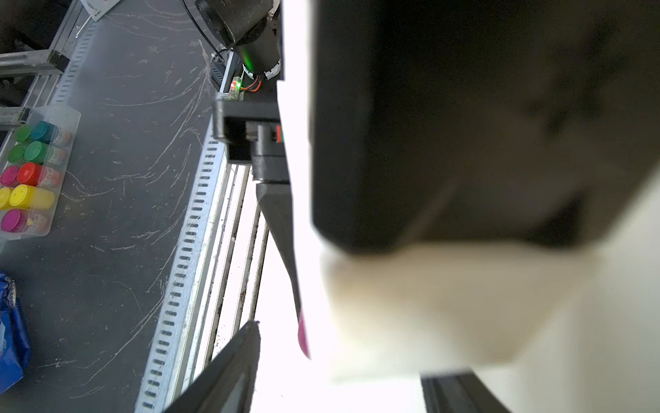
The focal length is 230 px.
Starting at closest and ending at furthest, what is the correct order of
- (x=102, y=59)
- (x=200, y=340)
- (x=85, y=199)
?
(x=200, y=340)
(x=85, y=199)
(x=102, y=59)

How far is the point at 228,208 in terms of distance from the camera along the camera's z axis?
32.4cm

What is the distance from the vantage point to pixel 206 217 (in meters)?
0.326

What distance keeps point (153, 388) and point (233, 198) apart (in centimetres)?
23.7

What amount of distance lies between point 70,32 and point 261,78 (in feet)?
1.618

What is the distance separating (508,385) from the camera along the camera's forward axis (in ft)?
0.732

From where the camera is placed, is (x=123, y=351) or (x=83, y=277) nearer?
(x=123, y=351)

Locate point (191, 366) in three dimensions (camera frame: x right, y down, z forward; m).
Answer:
(-0.174, 0.185, 0.282)

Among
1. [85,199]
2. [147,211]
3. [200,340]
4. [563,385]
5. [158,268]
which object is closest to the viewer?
[563,385]

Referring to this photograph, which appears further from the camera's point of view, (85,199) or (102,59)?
(102,59)

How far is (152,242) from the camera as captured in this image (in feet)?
1.093

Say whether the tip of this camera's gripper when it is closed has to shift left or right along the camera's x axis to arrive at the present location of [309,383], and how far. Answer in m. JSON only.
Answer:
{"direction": "left", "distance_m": 0.027}

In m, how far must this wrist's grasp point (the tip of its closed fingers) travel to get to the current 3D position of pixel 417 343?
0.046

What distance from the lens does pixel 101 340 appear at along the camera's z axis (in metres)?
0.310

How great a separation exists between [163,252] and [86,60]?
1.421 feet

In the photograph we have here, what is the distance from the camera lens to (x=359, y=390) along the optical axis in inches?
9.66

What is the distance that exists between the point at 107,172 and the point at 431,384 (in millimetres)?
515

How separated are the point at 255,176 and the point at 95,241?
42.9 centimetres

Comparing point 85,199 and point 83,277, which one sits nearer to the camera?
point 83,277

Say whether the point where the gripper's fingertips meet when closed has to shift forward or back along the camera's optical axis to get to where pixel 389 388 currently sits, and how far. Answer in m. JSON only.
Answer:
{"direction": "forward", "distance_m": 0.146}

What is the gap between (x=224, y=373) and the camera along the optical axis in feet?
0.233

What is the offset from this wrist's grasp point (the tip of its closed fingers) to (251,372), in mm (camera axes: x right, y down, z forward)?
(-33, 13, -2)

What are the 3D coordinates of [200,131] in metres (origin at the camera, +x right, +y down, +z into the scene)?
(-0.209, -0.105, 0.364)

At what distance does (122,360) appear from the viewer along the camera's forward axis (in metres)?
0.298

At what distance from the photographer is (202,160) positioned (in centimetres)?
35.0

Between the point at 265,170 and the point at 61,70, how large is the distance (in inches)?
26.76

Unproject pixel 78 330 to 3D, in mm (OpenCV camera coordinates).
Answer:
(-354, 164, 320)
